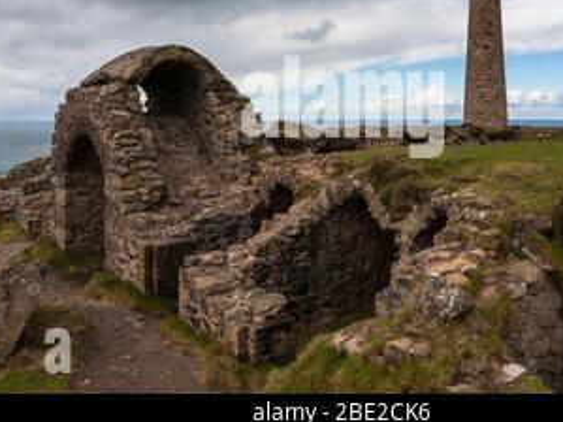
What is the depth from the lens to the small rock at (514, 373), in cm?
753.9
